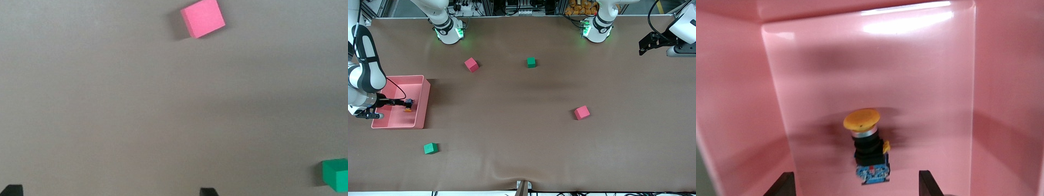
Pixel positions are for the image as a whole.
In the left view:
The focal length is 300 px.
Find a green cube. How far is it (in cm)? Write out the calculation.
Pixel: (341, 173)
Edges: (341, 158), (341, 192)
Span in the image = 192 − 158 = 34 px
Physical span ≈ 7.3 cm
Depth = focal length × physical span ÷ span in the image = 300 × 7.3 ÷ 34 = 64.4 cm
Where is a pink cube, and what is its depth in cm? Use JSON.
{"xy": [202, 17], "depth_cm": 55.4}
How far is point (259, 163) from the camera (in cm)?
67.4
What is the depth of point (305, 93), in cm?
63.2
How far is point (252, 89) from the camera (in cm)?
63.7
